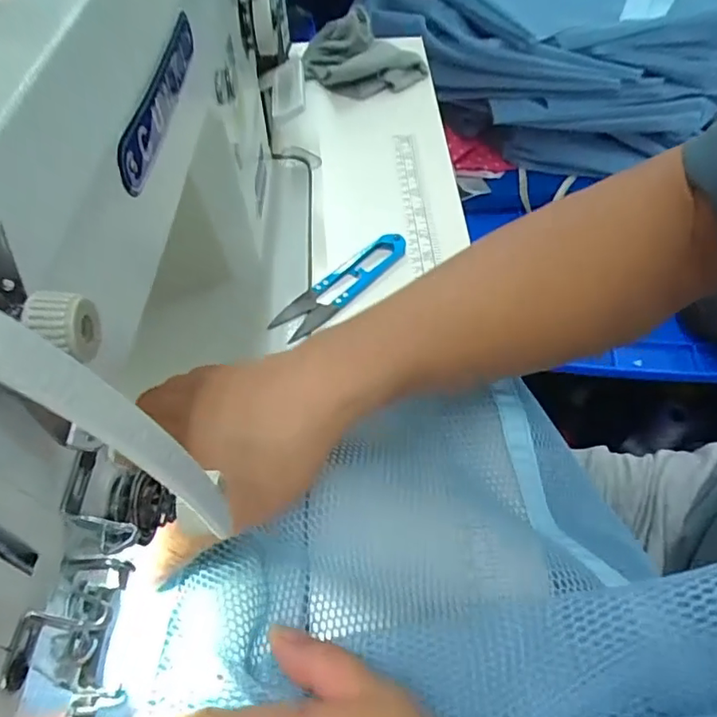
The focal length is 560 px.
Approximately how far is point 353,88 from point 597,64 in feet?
1.233

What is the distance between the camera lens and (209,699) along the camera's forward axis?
248 millimetres

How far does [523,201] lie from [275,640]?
74.2 cm

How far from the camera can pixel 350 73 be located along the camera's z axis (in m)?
0.562

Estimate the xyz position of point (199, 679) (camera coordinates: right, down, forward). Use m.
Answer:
(-0.071, 0.143, 0.251)

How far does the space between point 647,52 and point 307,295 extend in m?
0.623

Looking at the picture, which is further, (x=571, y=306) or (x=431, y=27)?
(x=431, y=27)

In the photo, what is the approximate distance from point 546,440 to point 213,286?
0.811ft

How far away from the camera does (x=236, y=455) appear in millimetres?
236

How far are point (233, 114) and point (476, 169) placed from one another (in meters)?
0.566

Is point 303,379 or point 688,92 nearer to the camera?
point 303,379

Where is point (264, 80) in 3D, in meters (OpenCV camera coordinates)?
(-0.075, -0.223, 0.449)

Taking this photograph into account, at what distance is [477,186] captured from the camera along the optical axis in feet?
2.640

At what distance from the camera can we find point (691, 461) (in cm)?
48.3

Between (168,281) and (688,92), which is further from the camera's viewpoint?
(688,92)

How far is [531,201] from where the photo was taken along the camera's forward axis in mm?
832

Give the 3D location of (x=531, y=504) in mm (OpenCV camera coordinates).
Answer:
(94, 79, 303)

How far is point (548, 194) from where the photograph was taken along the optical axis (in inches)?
33.08

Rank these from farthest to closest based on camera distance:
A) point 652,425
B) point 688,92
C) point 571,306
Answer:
point 652,425
point 688,92
point 571,306

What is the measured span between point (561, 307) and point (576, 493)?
0.374 feet

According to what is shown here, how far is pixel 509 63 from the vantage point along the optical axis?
27.96 inches

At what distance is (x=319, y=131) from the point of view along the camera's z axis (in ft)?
1.881

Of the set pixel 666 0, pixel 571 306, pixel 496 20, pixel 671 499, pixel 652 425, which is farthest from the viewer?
pixel 652 425
